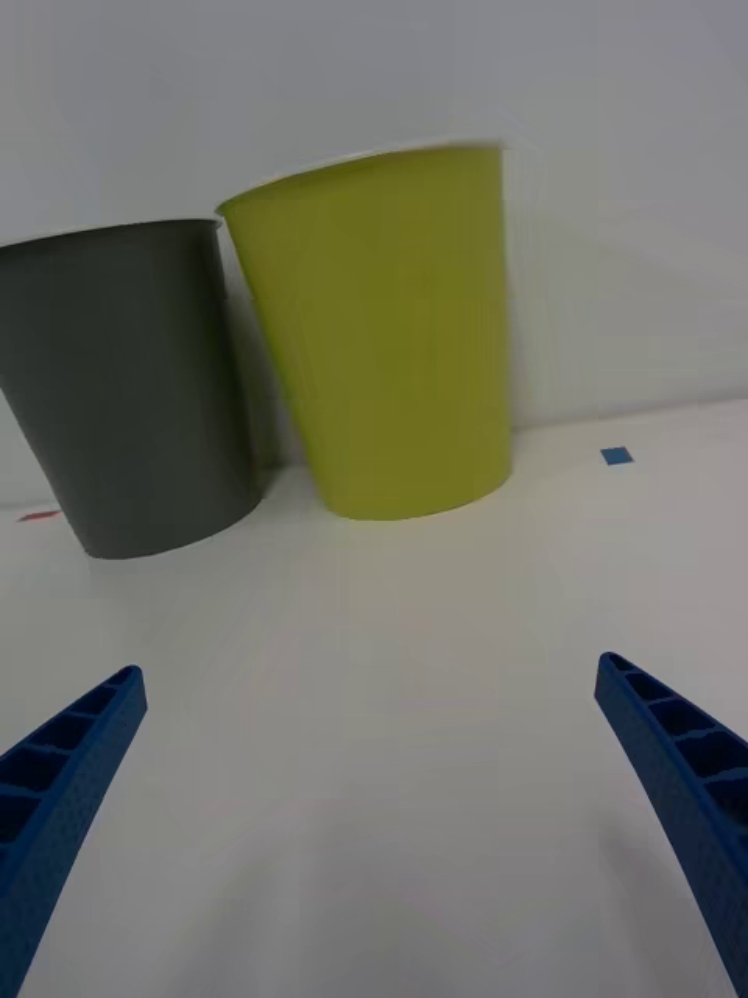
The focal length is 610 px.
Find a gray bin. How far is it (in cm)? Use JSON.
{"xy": [125, 376], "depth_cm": 42.0}
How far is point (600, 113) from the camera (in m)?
0.471
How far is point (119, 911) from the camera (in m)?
0.192
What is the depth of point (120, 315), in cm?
40.3
